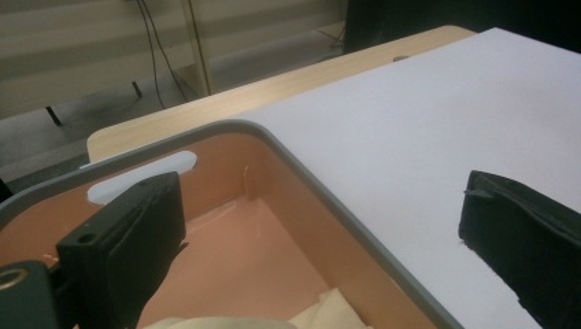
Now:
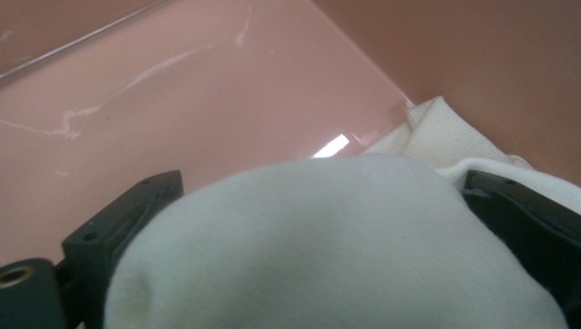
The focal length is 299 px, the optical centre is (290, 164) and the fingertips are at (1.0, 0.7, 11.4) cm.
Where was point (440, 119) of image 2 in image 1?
[334, 300]
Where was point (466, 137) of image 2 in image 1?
[345, 312]
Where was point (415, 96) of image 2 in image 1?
[331, 287]
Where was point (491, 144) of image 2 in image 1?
[358, 318]
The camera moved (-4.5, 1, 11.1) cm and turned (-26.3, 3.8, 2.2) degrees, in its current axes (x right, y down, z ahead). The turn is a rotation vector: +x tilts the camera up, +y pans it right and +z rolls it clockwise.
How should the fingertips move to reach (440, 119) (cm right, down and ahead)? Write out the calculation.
Same point in image 1: (334, 300)
Lens distortion: small
Corrected for the turn = (334, 300) rotated by (26.3, -3.8, -2.2) degrees = (313, 153)
Parallax in x = 313 − 440 = -127 px
Pixels from centre = 313 − 290 = 23 px
Depth = (focal length × move right − pixels from centre × move ahead) ÷ parallax = (299 × (-4.5) − 23 × 11.1) ÷ (-127) = (-1345.5 − 255.3) ÷ (-127) = -1600.8 ÷ (-127) = 12.6 cm
Right of the camera = (x − centre x) × depth ÷ focal length = (440 − 290) × 12.6 ÷ 299 = 6.3 cm
Down from the camera = (y − centre y) × depth ÷ focal length = (119 − 164) × 12.6 ÷ 299 = -1.9 cm
Offset = (right, down, depth) − fingertips = (6.3, -1.9, 12.6) − (1.0, 0.7, 11.4) = (5.3, -2.6, 1.2) cm
Between the fingers? no
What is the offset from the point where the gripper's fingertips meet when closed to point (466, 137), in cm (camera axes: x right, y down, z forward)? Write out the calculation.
Same point in image 1: (345, 312)
Lens distortion: small
Corrected for the turn = (345, 312) rotated by (26.3, -3.8, -2.2) degrees = (322, 162)
Parallax in x = 322 − 466 = -144 px
Pixels from centre = 322 − 290 = 32 px
Depth = (focal length × move right − pixels from centre × move ahead) ÷ parallax = (299 × (-4.5) − 32 × 11.1) ÷ (-144) = (-1345.5 − 355.2) ÷ (-144) = -1700.7 ÷ (-144) = 11.8 cm
Right of the camera = (x − centre x) × depth ÷ focal length = (466 − 290) × 11.8 ÷ 299 = 6.9 cm
Down from the camera = (y − centre y) × depth ÷ focal length = (137 − 164) × 11.8 ÷ 299 = -1.1 cm
Offset = (right, down, depth) − fingertips = (6.9, -1.1, 11.8) − (1.0, 0.7, 11.4) = (5.9, -1.8, 0.4) cm
Between the fingers? no
